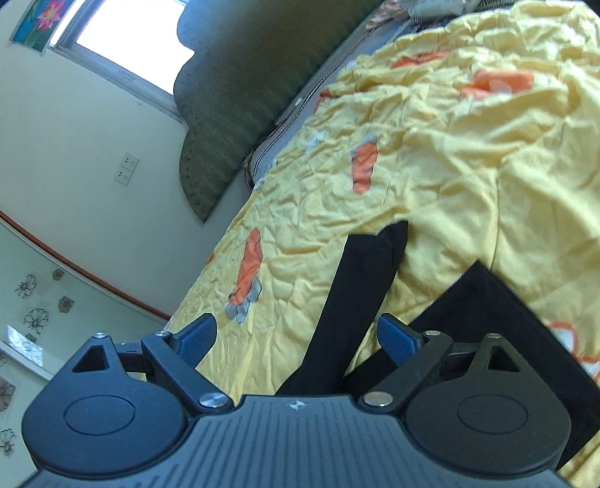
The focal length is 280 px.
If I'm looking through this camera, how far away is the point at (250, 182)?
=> It's about 128.8 centimeters away.
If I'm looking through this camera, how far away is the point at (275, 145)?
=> It's about 96.3 centimeters away.
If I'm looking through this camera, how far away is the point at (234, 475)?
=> It's about 3.5 centimeters away.
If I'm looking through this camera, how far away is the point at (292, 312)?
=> It's about 29.5 centimeters away.
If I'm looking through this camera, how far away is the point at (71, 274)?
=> It's about 135.0 centimeters away.
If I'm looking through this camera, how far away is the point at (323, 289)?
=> It's about 27.4 centimeters away.
